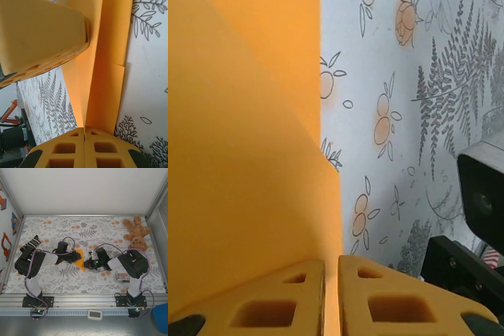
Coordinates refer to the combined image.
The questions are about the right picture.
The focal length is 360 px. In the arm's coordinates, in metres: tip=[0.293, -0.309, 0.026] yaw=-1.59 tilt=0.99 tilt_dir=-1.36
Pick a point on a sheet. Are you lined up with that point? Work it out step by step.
Sheet: at (172, 102)
Spot straight below the gripper: (326, 272)
Offset right in the image ≈ -0.034 m
Offset up in the image ≈ 0.048 m
Image right, in the arm's axes = (cos(yaw), sin(yaw)) = (cos(-1.59), sin(-1.59)) = (-0.019, -1.000)
Image up, in the arm's axes = (-sin(yaw), cos(yaw)) = (1.000, -0.019)
Move = offset right × image right + offset up × image up = -0.034 × (-0.019, -1.000) + 0.048 × (1.000, -0.019) = (0.049, 0.033) m
Target = tip + move = (0.293, -0.309) + (0.049, 0.033) = (0.342, -0.276) m
Length of the move = √(0.049² + 0.033²) = 0.059 m
Lined up (within 0.02 m)? 0.059 ≥ 0.02, so no
